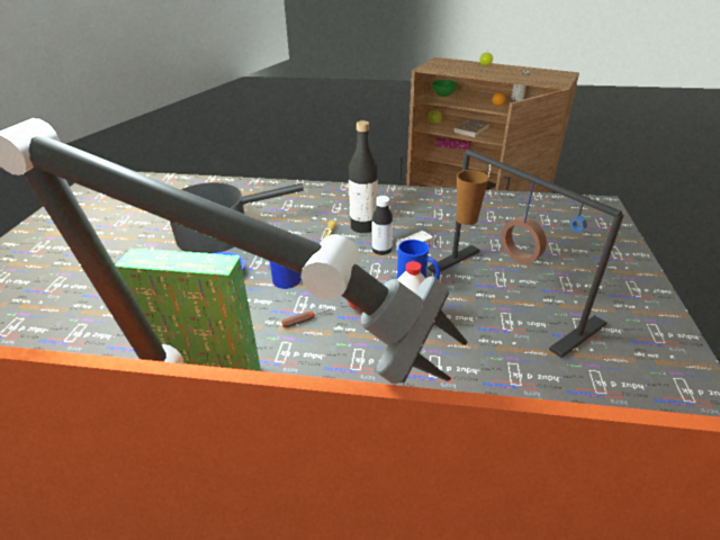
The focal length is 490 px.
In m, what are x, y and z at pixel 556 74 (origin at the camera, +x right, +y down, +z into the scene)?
(0.970, -0.964, 2.436)

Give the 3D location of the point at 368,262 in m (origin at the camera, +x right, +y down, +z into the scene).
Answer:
(0.022, -0.019, 1.266)

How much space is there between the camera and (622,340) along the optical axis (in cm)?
102.7

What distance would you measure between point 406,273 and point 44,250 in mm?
1002

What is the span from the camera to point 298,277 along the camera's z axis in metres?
1.186

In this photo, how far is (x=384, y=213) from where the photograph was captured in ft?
4.026

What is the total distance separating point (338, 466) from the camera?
2.157 feet

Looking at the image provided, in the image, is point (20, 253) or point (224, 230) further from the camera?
point (20, 253)

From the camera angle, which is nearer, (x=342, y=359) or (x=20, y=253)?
(x=342, y=359)

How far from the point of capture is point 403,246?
3.804 ft

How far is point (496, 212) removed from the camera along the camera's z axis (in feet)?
4.826

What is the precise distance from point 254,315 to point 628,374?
0.775m

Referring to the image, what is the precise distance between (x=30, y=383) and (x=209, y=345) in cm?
28.8

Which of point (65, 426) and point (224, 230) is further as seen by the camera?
point (65, 426)

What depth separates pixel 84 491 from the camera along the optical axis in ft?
2.623

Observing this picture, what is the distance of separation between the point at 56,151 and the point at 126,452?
0.425 meters

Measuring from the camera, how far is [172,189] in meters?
0.594
